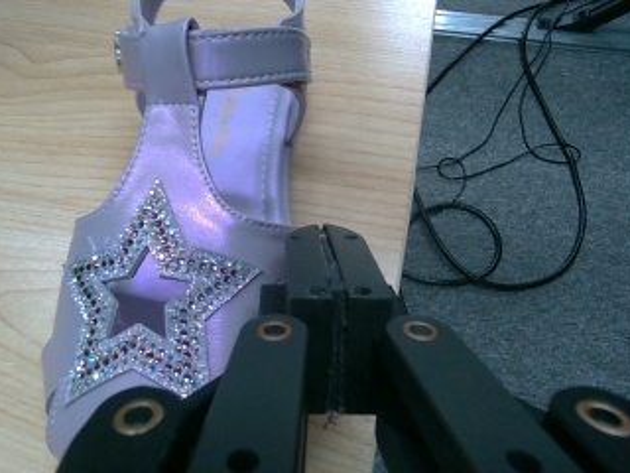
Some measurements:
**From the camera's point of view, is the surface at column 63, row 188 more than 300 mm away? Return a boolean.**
false

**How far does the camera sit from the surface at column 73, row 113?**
around 186 mm

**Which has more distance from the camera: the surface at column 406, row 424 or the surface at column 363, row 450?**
the surface at column 363, row 450

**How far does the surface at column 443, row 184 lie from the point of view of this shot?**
around 923 mm

